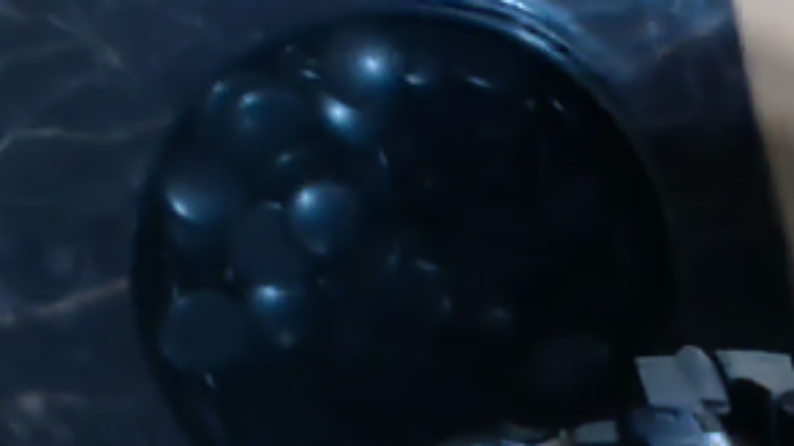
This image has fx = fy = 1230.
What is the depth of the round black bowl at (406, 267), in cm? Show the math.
True size ≈ 12.3 cm
Edge pixels: (146, 346), (636, 151)
Size in pixels = sqrt((636 - 146)^2 + (346 - 151)^2) = 527 px
Depth = focal length * true size / size in pixels = 1230 * 12.3 / 527 = 28.7 cm
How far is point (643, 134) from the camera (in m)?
0.33
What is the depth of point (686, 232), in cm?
33.2
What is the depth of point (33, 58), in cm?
33.5
